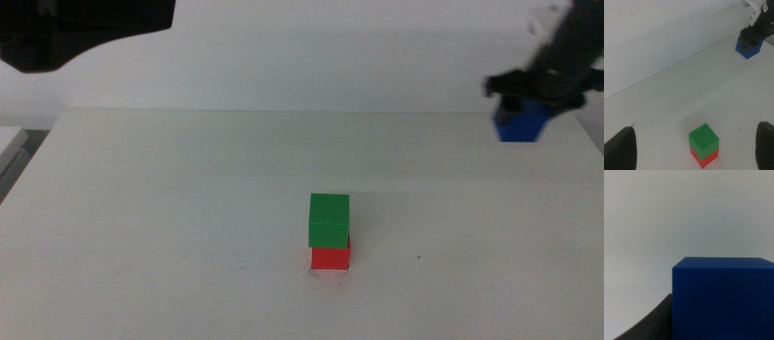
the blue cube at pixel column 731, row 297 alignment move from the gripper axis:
right by 0.3 cm / up by 0.9 cm
